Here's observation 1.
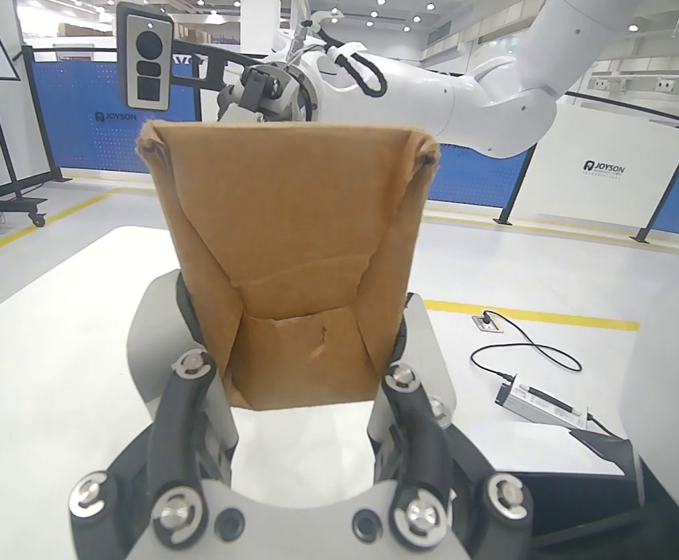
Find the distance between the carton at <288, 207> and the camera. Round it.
8 cm

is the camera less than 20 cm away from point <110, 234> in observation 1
no

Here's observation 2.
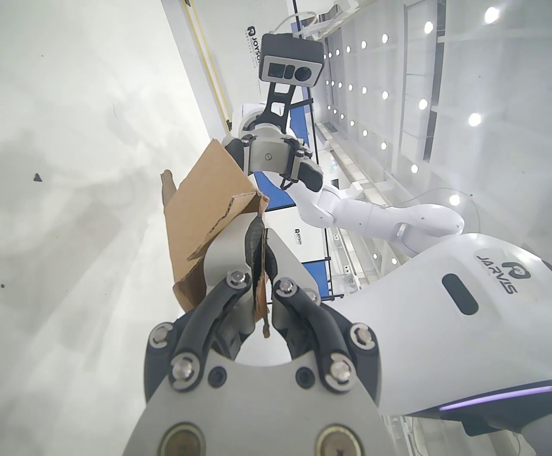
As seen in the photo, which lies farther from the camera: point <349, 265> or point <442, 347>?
point <349, 265>

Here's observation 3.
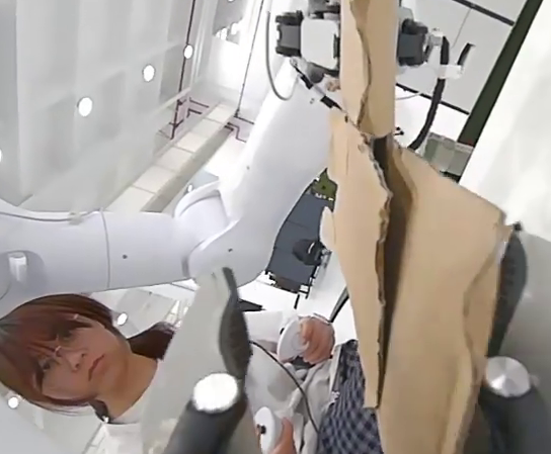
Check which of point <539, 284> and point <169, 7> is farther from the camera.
point <169, 7>

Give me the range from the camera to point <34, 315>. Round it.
85 cm

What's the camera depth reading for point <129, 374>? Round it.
87 cm

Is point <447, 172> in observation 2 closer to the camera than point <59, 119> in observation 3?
yes

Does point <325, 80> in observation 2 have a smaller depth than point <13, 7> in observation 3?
no

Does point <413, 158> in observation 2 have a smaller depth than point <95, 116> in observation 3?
yes

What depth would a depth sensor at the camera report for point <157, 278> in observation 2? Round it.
32 cm

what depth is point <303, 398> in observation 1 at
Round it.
11 cm

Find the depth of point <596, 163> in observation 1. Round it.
303 cm

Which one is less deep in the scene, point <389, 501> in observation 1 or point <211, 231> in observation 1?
point <389, 501> in observation 1

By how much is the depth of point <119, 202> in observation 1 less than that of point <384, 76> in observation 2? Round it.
231 cm

